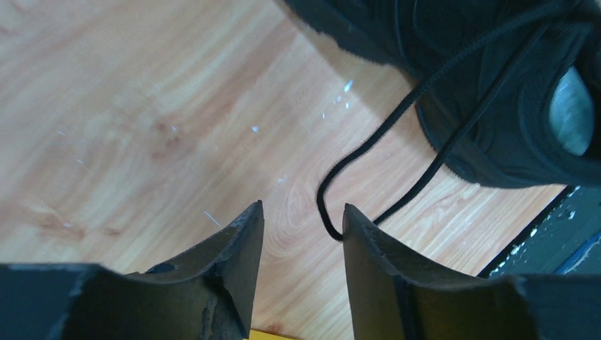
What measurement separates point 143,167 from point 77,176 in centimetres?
3.9

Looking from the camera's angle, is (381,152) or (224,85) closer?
(224,85)

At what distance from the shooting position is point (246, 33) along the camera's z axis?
0.191 metres

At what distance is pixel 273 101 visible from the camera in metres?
0.205

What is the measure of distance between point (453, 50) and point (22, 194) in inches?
9.87

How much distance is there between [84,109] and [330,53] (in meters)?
0.156

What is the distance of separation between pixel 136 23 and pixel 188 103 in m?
0.052

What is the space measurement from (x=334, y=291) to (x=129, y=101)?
0.203m

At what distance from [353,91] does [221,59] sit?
0.090 m

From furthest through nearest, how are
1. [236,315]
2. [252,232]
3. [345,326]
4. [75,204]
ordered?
[345,326] > [75,204] > [252,232] > [236,315]

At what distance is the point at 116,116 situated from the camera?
18.8cm

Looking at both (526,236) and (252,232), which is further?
(526,236)

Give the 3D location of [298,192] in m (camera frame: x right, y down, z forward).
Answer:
(-0.001, 0.017, 0.223)

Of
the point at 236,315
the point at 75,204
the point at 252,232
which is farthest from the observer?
the point at 75,204

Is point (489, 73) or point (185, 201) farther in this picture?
point (185, 201)

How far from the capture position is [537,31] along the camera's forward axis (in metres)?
0.117

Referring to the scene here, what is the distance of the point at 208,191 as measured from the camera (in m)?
0.210

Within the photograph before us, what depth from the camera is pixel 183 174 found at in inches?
8.05

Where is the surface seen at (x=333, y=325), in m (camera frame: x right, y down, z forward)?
(0.028, 0.132, 0.258)

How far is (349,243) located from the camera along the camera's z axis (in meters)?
0.123

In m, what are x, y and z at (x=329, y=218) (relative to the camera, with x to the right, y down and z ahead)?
(0.022, 0.037, 0.233)

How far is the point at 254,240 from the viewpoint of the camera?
119mm

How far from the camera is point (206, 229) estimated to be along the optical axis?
216 millimetres
